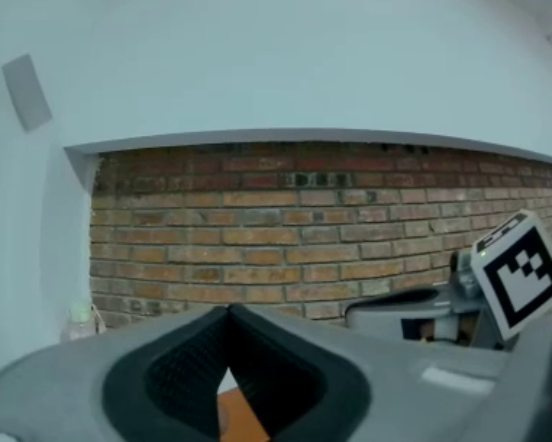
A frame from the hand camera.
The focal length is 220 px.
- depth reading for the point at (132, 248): 62.0 centimeters
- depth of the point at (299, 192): 70.0 centimeters
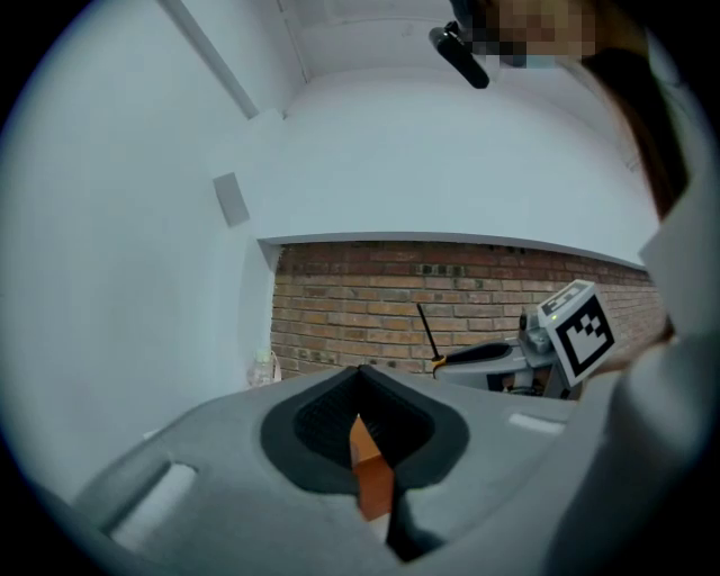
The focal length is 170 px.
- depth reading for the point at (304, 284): 79.7 centimeters
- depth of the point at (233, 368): 56.8 centimeters
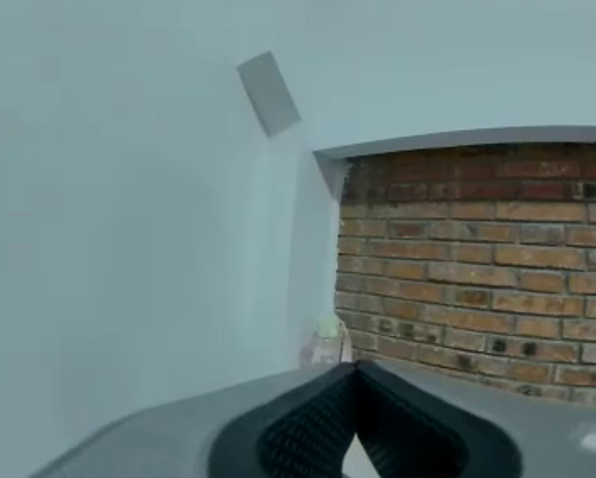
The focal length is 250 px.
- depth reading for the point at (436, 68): 51.6 centimeters
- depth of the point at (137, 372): 51.8 centimeters
